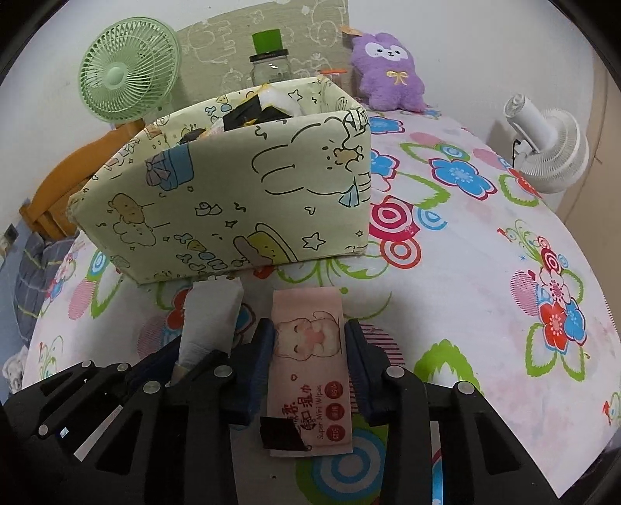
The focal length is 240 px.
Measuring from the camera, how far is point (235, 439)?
9.6 cm

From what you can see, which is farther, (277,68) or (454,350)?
(277,68)

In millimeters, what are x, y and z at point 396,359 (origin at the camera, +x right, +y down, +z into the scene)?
(46, 49, 113)

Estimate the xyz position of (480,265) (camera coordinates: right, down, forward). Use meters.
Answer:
(0.123, 0.000, 0.139)

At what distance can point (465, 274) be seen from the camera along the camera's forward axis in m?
0.14

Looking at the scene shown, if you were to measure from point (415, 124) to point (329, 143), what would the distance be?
32.6cm

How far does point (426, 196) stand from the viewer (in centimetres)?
19.1

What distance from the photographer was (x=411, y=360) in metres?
0.11

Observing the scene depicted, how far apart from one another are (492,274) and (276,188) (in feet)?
0.51

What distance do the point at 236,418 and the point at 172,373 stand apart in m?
0.06

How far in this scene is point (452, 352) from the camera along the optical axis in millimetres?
109

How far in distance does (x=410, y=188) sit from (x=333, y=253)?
0.11 m

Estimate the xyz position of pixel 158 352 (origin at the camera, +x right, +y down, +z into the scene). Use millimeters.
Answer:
(-81, 47, 105)

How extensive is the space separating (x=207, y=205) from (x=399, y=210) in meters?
0.15

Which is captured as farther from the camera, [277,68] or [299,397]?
[277,68]

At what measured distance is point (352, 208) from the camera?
0.403ft

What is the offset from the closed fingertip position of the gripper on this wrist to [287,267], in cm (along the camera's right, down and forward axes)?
(-1.5, -3.5, 3.1)

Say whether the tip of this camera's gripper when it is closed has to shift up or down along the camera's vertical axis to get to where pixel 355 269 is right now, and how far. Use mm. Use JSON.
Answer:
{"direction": "up", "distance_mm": 34}

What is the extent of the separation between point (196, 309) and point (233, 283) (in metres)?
0.03

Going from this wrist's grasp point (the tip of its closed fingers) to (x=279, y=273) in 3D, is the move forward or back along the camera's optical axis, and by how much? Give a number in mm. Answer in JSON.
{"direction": "forward", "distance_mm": 29}

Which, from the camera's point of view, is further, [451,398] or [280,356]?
[280,356]

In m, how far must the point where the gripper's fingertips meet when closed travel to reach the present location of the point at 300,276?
0.04

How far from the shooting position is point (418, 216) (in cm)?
17.6

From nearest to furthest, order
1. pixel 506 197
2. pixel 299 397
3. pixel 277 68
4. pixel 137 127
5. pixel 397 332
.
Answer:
pixel 299 397 < pixel 397 332 < pixel 506 197 < pixel 277 68 < pixel 137 127

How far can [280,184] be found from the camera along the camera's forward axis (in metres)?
0.11

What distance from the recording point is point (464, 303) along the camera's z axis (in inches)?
4.94

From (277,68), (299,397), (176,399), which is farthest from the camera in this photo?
(277,68)
